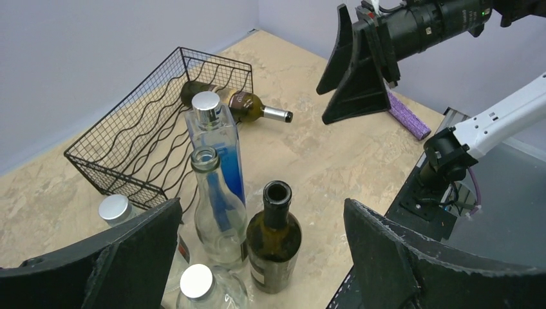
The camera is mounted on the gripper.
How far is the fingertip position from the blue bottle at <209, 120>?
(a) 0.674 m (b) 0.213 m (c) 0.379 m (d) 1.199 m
b
